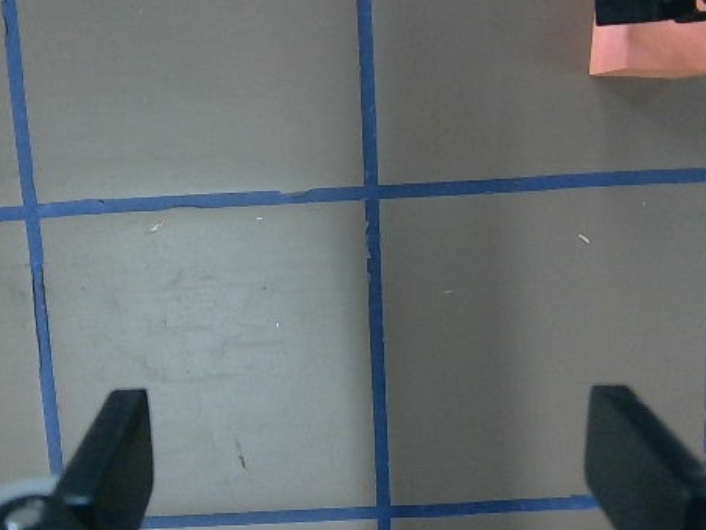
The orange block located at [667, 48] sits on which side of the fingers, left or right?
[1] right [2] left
1
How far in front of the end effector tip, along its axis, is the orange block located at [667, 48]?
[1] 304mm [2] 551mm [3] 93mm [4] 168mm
1
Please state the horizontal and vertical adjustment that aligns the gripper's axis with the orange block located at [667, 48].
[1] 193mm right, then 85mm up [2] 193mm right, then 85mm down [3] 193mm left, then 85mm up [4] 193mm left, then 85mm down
1
